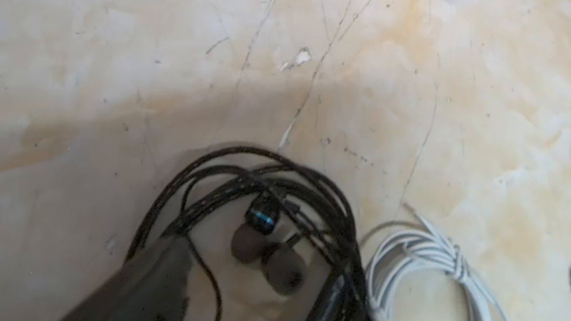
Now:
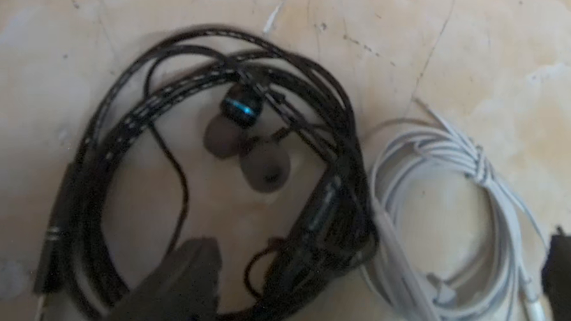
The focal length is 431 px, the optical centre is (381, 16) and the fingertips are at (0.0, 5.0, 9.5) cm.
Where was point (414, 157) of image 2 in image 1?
[403, 257]
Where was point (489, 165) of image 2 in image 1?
[465, 263]
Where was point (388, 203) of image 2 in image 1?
[383, 300]
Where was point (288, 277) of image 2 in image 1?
out of view
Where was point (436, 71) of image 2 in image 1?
[420, 178]
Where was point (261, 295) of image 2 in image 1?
out of view
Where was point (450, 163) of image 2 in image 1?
[433, 262]
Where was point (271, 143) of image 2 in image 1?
[287, 249]
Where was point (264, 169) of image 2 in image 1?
[287, 274]
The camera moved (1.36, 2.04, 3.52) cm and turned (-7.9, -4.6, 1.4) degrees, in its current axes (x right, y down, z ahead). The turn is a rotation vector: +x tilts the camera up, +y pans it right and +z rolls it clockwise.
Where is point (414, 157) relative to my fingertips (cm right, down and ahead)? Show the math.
Match in image 1: (403, 257)
Lens distortion: small, but non-square pixels can throw off triangulation
Depth ≈ 14.1 cm
Right of the camera ≈ 1.1 cm
Down from the camera ≈ 4.3 cm
Offset = (right, down, depth) - fingertips = (1.1, 4.3, 14.1) - (0.0, 5.0, 9.5) = (1.1, -0.7, 4.6) cm
Between the fingers? no
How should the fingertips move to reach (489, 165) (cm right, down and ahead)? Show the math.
Match in image 1: (465, 263)
Lens distortion: small, but non-square pixels can throw off triangulation
Depth ≈ 14.7 cm
Right of the camera ≈ 3.7 cm
Down from the camera ≈ 4.8 cm
Offset = (right, down, depth) - fingertips = (3.7, 4.8, 14.7) - (0.0, 5.0, 9.5) = (3.7, -0.2, 5.2) cm
Between the fingers? no
